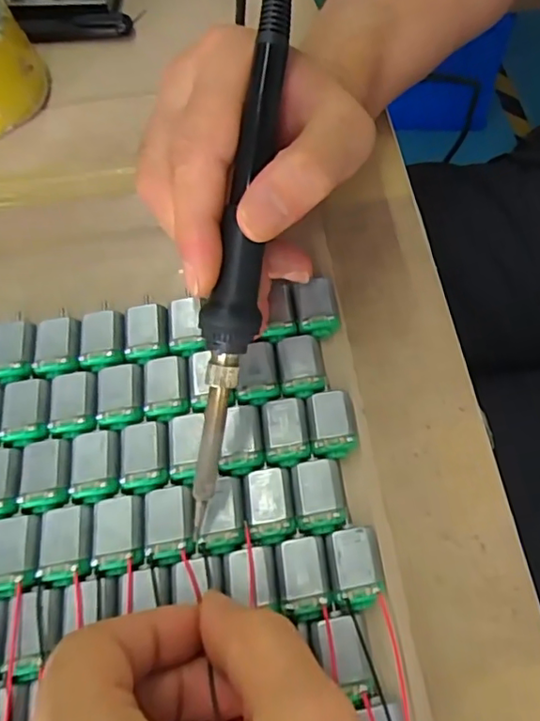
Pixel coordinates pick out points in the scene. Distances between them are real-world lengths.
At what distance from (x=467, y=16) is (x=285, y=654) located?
33.5cm

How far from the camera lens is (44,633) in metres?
0.226

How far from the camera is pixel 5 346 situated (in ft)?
0.859

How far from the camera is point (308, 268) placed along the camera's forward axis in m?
0.234

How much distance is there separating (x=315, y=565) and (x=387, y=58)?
231mm

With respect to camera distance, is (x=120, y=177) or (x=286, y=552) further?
(x=120, y=177)

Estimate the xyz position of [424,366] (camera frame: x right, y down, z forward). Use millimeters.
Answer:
(73, 1, 253)

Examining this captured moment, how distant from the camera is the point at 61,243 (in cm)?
28.8

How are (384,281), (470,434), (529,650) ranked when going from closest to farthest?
(529,650) < (470,434) < (384,281)

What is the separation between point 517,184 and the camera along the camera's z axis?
374mm

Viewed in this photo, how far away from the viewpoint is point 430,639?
21.9 cm

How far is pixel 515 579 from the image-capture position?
0.224 m

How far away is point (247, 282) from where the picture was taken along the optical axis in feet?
0.650

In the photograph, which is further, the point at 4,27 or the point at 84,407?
the point at 4,27

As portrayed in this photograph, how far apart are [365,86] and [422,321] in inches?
4.63

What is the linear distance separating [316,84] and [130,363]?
0.471ft

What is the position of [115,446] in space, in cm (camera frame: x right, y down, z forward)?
(-6.1, 3.2, 24.6)

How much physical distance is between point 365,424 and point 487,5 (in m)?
0.269

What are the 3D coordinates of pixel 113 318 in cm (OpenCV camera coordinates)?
(-6.9, -2.2, 26.2)

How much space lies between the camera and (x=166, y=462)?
0.241m

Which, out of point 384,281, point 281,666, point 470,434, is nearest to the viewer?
point 281,666

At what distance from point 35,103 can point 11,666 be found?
10.92 inches

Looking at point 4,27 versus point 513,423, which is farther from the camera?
point 513,423
